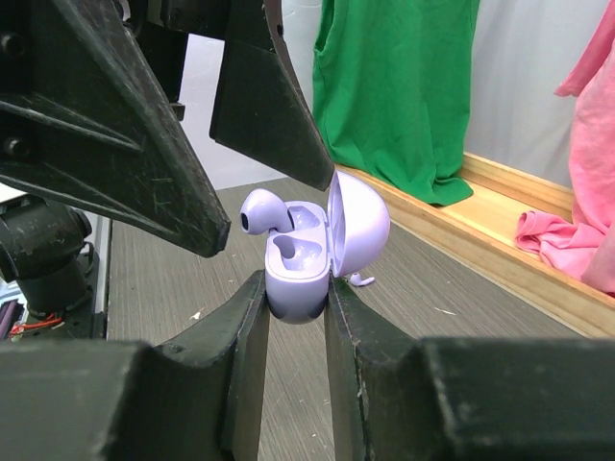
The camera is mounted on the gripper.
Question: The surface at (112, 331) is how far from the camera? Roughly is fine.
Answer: Roughly 42 centimetres from the viewpoint.

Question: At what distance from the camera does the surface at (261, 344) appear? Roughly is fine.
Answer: That's 12 centimetres.

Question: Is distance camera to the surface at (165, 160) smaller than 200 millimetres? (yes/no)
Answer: yes

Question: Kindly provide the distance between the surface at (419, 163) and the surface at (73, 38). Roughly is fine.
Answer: Best guess: 64 centimetres.

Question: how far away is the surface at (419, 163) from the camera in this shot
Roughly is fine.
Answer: It's roughly 68 centimetres from the lens.

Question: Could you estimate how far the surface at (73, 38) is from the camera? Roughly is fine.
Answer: Its depth is about 10 centimetres.

